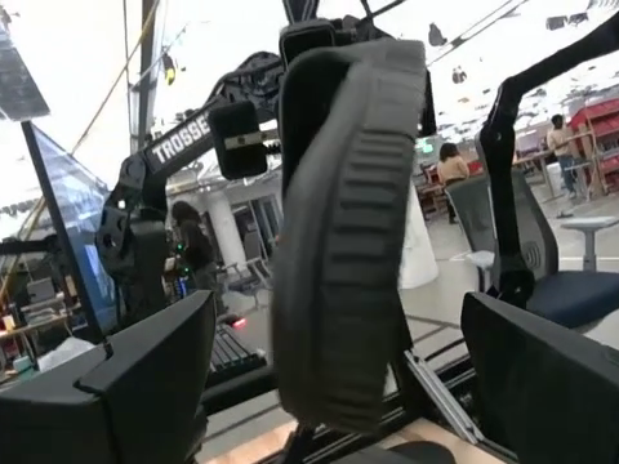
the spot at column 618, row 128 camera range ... 4780 millimeters
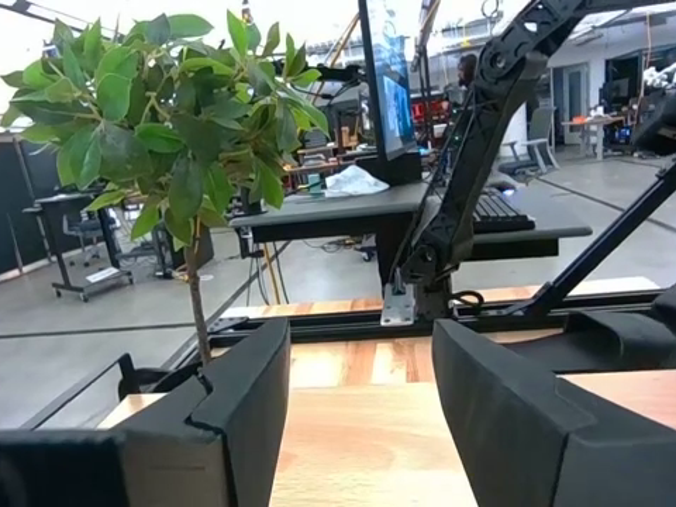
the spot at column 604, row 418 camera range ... 62 millimeters
